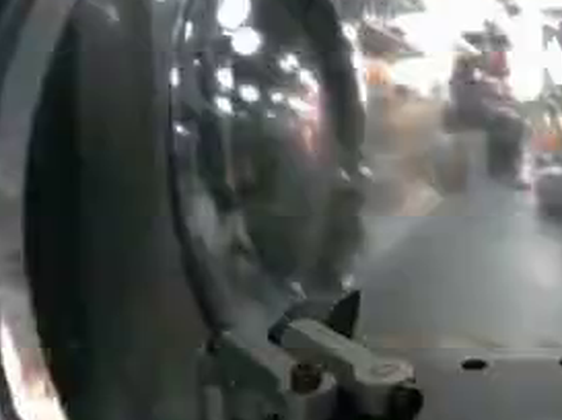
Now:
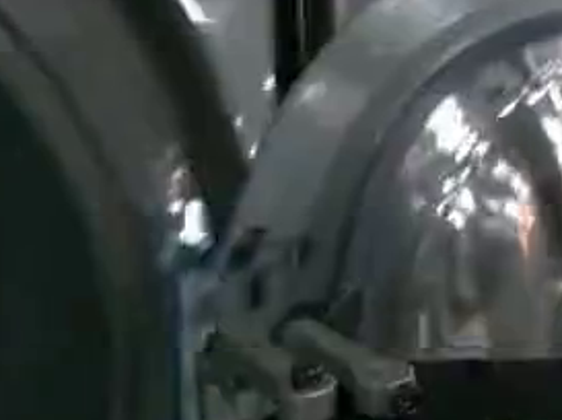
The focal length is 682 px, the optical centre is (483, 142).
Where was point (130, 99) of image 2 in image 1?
out of view
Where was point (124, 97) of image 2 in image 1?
out of view
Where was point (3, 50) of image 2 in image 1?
out of view
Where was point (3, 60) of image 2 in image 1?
out of view
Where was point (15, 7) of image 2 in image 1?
out of view
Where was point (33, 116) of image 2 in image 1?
out of view
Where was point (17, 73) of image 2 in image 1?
out of view
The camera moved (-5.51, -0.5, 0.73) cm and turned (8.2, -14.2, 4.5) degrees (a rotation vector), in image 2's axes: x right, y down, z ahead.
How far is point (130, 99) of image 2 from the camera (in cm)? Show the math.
Match in image 1: out of view, so can't triangulate
Estimated depth ≈ 35.7 cm
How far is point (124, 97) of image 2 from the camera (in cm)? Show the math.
Match in image 1: out of view, so can't triangulate
Estimated depth ≈ 35.4 cm
